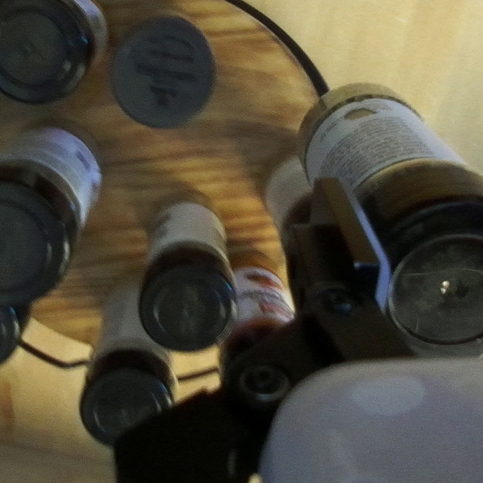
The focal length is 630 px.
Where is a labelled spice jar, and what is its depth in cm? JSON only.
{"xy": [11, 219], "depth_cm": 24.7}
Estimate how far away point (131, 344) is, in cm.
30.5
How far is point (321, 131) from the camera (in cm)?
21.5
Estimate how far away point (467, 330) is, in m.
0.149
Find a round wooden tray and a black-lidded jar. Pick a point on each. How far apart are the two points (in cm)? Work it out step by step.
Round wooden tray: pixel (216, 156), depth ≈ 37.2 cm
Black-lidded jar: pixel (128, 391), depth ≈ 29.0 cm
Offset in the image plane ≈ 11.9 cm
Depth offset = 37.2 - 29.0 = 8.2 cm
Straight-line distance = √(offset in the image plane² + depth offset²) = √(11.9² + 8.2²) = 14.5 cm
